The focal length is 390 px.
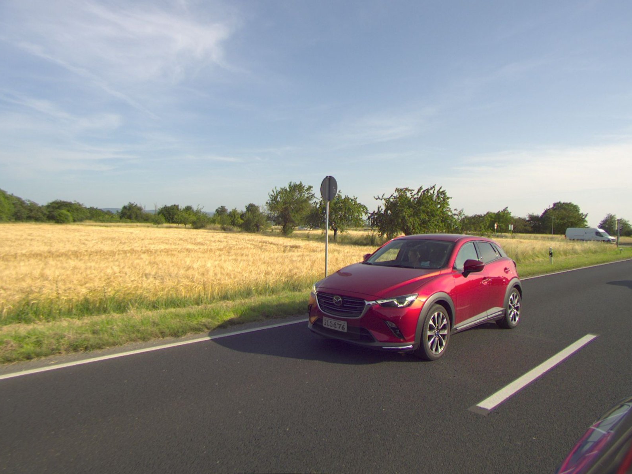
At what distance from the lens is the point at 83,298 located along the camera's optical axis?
7973 mm

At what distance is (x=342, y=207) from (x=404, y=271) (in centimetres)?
3581

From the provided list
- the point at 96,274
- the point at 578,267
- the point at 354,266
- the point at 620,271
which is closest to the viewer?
the point at 354,266

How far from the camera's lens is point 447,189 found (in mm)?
36595

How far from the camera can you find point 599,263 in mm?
21801

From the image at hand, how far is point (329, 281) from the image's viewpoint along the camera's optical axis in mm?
5685

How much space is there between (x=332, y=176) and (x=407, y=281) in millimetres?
5022

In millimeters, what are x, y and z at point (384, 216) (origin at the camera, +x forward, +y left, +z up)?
(36146, -6210, 1784)

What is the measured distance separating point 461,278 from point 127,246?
1948cm

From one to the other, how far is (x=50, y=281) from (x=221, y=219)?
60.6 m

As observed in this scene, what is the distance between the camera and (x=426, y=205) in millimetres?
33391

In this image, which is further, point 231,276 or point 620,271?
point 620,271

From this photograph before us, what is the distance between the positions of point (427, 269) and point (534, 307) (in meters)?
4.52

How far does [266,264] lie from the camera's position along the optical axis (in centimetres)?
1401

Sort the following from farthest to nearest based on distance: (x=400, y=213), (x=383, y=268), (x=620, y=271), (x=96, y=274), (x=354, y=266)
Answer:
(x=400, y=213) > (x=620, y=271) > (x=96, y=274) > (x=354, y=266) > (x=383, y=268)

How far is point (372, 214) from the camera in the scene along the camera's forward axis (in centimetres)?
3580

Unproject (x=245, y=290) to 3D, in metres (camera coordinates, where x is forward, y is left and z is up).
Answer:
(10.69, 1.95, -1.42)

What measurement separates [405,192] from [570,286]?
2473cm

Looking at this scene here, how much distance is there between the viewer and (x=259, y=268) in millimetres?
12870

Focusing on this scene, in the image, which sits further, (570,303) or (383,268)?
(570,303)

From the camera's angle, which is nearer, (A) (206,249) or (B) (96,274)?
(B) (96,274)

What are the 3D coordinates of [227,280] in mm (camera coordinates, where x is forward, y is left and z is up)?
(10636, 2445, -1147)

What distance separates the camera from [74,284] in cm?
861
